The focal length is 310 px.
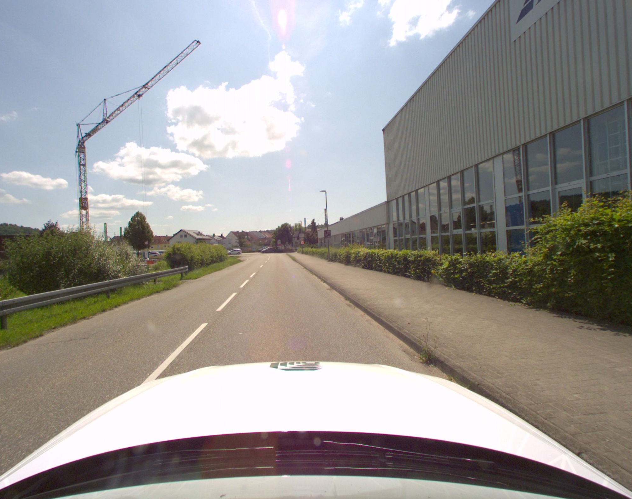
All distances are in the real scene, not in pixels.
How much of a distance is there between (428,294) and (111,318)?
7.97 m

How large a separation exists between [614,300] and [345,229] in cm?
3019

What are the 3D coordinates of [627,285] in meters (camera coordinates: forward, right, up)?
(4.69, 4.32, -0.50)

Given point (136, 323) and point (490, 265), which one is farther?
point (490, 265)

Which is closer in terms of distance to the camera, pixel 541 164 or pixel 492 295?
pixel 492 295

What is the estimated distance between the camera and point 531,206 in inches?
403

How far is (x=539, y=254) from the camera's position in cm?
566

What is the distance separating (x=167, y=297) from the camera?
10511 mm

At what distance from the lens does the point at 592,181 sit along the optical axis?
26.8 ft

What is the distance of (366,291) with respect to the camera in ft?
30.2

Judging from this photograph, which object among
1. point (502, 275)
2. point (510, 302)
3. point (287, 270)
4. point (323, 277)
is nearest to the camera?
point (510, 302)

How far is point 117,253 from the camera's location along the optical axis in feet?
38.7

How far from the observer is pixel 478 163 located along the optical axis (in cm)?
1223

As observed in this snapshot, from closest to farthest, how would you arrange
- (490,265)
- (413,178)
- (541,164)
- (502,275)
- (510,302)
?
(510,302), (502,275), (490,265), (413,178), (541,164)

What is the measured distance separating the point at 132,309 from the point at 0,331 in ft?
9.58

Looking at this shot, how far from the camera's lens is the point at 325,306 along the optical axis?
26.3 ft

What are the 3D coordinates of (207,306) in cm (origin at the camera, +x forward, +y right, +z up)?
(808, -298, -153)

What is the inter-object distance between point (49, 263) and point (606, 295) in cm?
1322

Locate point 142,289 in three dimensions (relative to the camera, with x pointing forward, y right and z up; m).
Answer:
(11.78, -7.02, -1.60)

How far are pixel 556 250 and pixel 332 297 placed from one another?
5.35 meters

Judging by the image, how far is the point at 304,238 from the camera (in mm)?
75024

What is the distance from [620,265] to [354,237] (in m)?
26.6

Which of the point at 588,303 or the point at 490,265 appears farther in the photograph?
the point at 490,265
